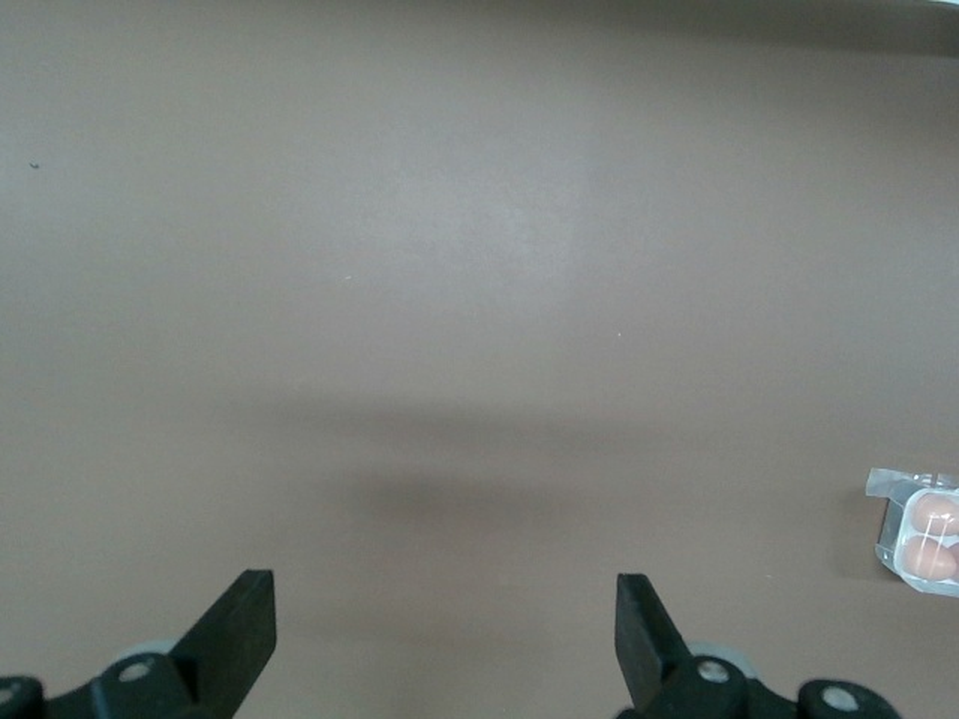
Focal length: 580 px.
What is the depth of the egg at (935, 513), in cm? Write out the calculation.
Actual size ≈ 3.9 cm
Endpoints: (935, 495), (935, 534)
Size in pixels = 534 − 495 = 39 px
Depth = focal length × actual size ÷ size in pixels = 580 × 3.9 ÷ 39 = 58.0 cm
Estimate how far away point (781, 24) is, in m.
0.56
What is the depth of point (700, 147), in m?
0.57
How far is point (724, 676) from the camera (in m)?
0.10
